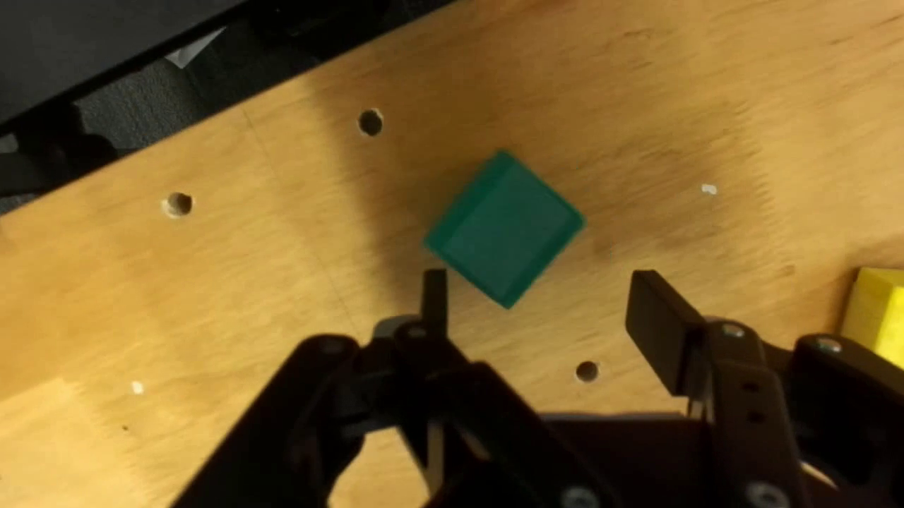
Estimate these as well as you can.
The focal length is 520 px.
What's the actual width across the green block in cm? No need to be exact.
4 centimetres.

